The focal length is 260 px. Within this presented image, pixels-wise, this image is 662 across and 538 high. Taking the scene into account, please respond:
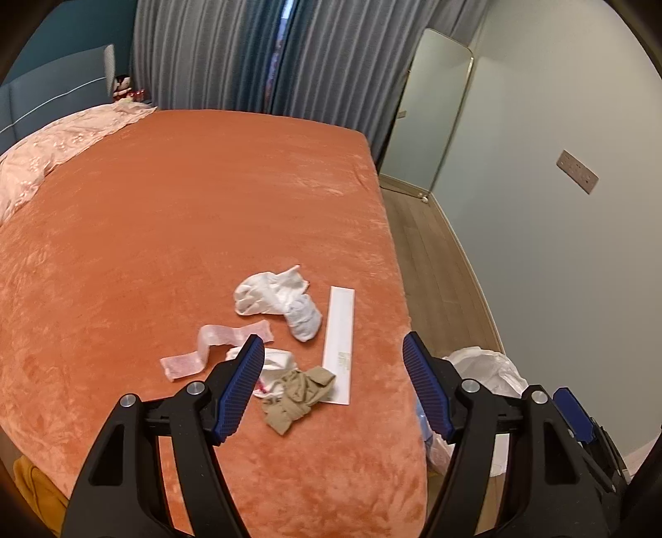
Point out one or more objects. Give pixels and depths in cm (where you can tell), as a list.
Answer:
- crumpled white tissue [277, 296]: 42.7 cm
- white paper strip [340, 343]: 40.2 cm
- small white wad [277, 360]: 31.1 cm
- pink quilt [53, 145]
- pink wrapper strip [207, 345]: 31.4 cm
- orange bed [165, 231]: 48.3 cm

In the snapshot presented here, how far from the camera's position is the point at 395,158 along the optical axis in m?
1.915

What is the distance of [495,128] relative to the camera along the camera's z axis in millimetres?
1202

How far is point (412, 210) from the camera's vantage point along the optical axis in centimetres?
185.7

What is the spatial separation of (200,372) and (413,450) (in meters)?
0.337

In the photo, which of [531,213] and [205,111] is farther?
[205,111]

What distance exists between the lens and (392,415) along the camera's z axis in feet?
1.094

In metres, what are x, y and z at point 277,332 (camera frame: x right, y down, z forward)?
(-0.087, 0.101, 0.395)

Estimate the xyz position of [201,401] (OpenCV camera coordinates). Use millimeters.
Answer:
(-45, 46, 71)

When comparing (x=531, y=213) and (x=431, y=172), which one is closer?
(x=531, y=213)

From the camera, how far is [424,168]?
195.8 cm

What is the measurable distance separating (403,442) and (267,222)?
526 mm

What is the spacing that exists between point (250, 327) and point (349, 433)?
22.0 cm

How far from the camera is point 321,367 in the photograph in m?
0.339

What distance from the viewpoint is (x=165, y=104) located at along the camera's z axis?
1.477 metres

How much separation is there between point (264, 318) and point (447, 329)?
1005 mm

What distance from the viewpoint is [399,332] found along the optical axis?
0.451 metres

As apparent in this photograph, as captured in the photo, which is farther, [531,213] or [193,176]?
[531,213]
